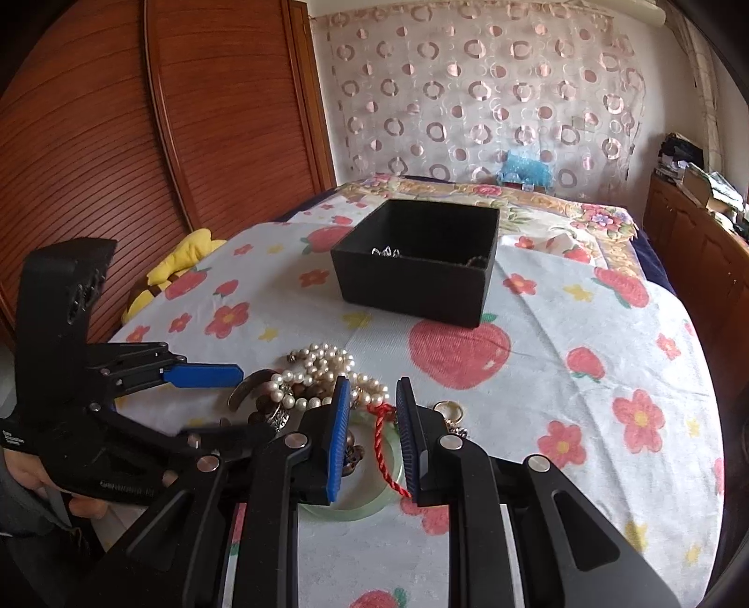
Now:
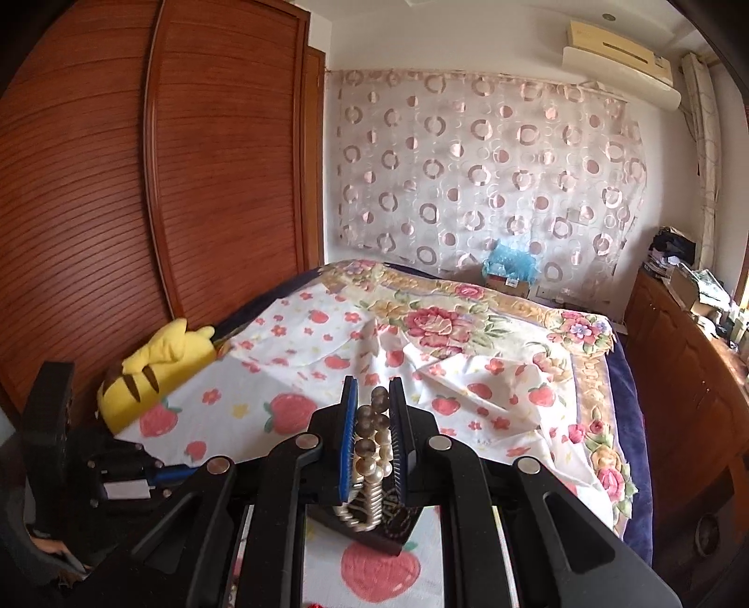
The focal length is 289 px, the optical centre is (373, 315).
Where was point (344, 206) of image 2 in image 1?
[351, 138]
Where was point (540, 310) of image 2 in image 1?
[560, 203]
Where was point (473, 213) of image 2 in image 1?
[480, 126]
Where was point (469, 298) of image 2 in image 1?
[488, 195]
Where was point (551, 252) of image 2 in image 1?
[562, 159]
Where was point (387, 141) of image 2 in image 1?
[383, 71]
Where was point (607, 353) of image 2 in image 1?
[632, 239]
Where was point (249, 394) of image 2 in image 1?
[284, 238]
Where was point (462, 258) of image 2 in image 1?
[475, 171]
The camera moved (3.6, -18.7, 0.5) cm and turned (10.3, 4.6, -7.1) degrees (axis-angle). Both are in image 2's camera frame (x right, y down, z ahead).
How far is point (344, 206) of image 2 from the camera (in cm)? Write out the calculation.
Same point in image 1: (351, 138)
Lens distortion: too large to triangulate
Estimated depth ≈ 220.2 cm
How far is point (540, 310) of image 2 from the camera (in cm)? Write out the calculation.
Same point in image 1: (560, 203)
Lens distortion: too large to triangulate
Estimated depth ≈ 116.3 cm
